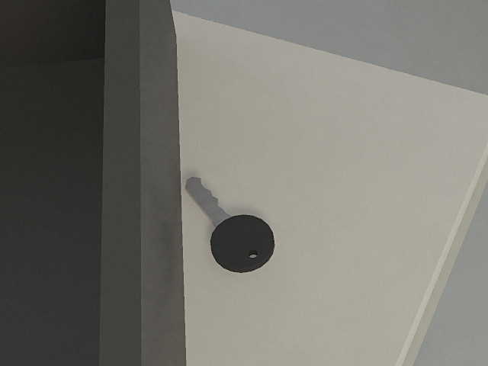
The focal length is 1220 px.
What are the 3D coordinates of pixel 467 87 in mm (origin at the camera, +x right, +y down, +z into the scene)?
(303, -130, 1663)

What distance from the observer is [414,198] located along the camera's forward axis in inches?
20.59

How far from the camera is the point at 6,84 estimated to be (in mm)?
578

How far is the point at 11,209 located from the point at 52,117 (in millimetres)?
53

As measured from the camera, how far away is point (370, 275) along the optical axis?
502 mm

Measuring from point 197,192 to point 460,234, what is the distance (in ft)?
0.377

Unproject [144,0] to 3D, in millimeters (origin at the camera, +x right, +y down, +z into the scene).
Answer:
(-37, -68, 455)

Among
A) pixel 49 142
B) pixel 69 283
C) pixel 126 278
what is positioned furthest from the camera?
pixel 49 142

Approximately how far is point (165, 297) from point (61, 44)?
0.618ft

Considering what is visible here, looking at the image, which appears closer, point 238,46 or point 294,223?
point 294,223

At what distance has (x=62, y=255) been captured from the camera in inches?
20.36

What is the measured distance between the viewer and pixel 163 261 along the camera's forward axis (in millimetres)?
435

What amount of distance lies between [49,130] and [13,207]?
0.044 m

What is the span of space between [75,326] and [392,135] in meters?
0.164

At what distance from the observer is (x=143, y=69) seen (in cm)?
43.0

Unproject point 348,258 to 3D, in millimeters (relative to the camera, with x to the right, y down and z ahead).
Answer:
(43, 31, 508)

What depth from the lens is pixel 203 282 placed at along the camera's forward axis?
0.507 metres

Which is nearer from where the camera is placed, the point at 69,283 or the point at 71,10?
the point at 69,283

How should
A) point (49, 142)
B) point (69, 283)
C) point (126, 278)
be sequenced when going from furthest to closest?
1. point (49, 142)
2. point (69, 283)
3. point (126, 278)

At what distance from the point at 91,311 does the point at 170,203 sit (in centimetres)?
5.8

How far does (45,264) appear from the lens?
515mm

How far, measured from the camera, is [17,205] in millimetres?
535
